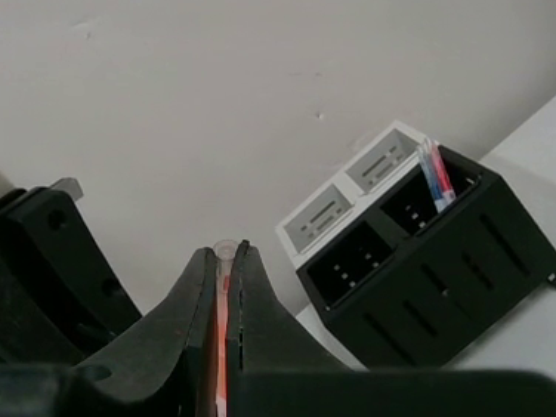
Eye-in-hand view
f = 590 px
| distance camera to the surface at [457, 184] (centimetres) | 53 |
| Euclidean distance the surface at [431, 21] to the surface at [336, 195] (centimetres) | 25 |
| deeper object, the surface at [336, 195] vs the surface at [274, 329] | surface at [336, 195] |
| camera depth of the surface at [431, 21] (centimetres) | 71 |
